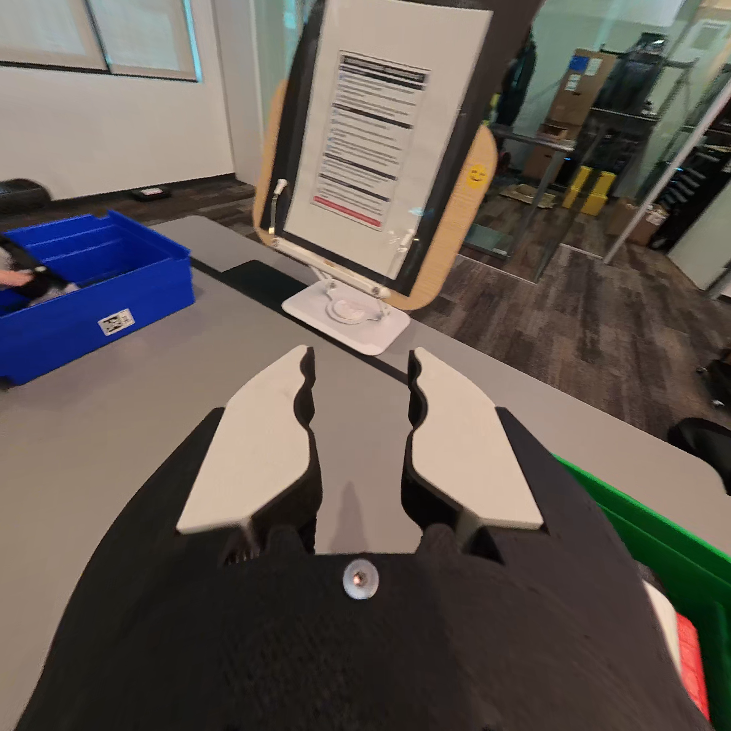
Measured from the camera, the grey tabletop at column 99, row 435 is 370 mm away.
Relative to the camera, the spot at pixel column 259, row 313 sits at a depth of 580 mm.
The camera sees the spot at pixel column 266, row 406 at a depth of 93 mm.
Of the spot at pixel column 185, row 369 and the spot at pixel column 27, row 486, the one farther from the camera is the spot at pixel column 185, row 369.
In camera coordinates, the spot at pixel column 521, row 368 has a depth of 1726 mm.
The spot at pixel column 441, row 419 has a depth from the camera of 88 mm.
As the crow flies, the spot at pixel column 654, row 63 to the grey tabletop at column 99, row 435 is 6623 mm.
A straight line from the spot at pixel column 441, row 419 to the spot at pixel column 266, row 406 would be 52 mm long.
